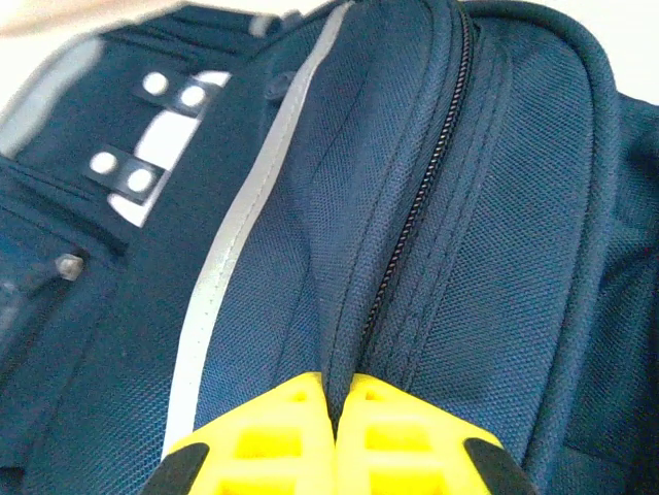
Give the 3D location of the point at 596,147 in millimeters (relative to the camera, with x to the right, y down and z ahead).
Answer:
(63, -23, 95)

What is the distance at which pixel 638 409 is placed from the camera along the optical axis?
132 mm

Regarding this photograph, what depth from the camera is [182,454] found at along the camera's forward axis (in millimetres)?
61

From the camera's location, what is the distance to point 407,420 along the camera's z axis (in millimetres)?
71

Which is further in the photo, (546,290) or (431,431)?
(546,290)

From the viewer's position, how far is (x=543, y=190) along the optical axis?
95 millimetres

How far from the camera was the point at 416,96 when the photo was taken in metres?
0.094

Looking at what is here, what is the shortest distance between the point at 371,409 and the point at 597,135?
3.24 inches

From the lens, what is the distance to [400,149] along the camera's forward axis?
0.298ft

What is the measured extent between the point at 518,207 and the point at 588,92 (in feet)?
0.119

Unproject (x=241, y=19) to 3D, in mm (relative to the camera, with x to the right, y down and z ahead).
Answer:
(-72, -183, 326)

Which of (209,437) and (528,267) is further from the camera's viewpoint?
(528,267)

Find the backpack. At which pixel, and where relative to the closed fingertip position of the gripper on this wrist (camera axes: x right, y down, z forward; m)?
(515, 228), offset (0.041, -0.039, 0.001)

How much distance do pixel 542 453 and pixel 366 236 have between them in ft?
0.183

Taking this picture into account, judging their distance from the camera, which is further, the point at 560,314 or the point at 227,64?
the point at 227,64

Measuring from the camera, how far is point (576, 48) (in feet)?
0.346

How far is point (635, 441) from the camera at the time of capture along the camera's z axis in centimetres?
13.1
